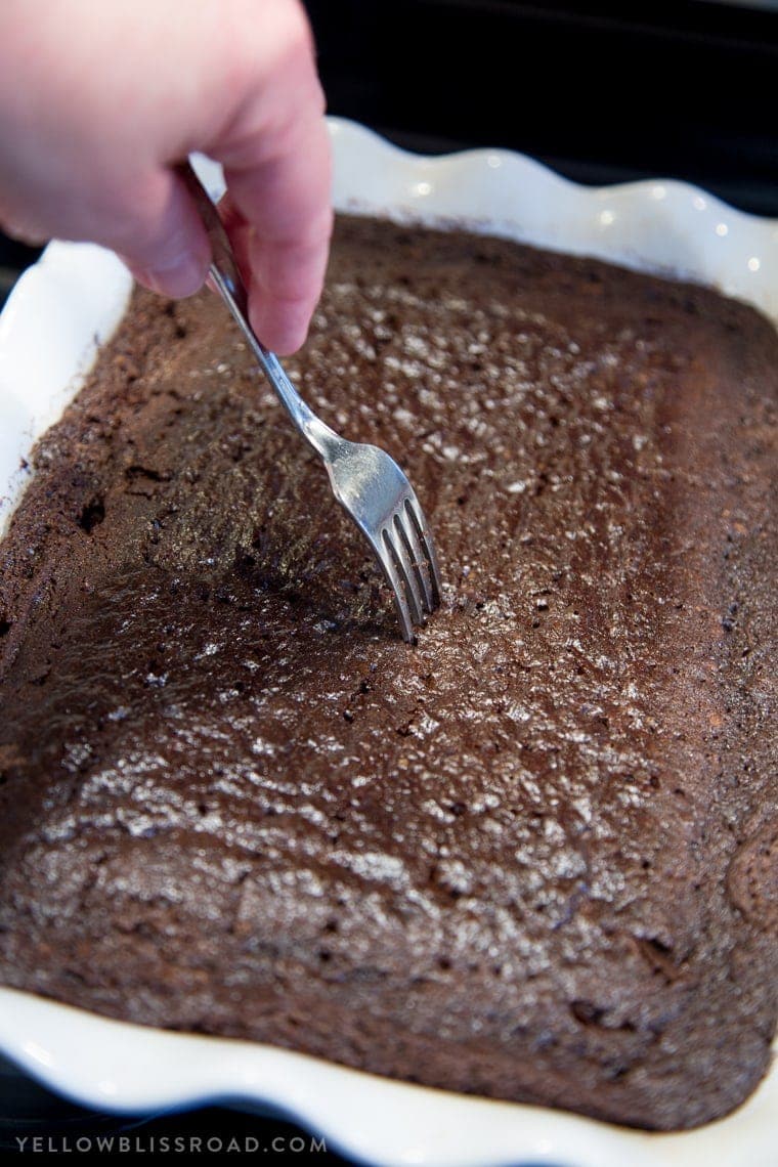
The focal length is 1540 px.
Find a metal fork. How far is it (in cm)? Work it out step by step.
Position in the image: (343, 458)
Endpoints: (182, 167), (434, 608)
Size in pixels = √((434 − 182)² + (608 − 167)²) = 508 px
True size ≈ 14.0 cm
Distance = focal length × true size / size in pixels = 1540 × 14.0 / 508 = 42.4 cm
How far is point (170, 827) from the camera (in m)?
0.39
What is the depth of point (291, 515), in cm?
45.7
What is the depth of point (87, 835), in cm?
38.8
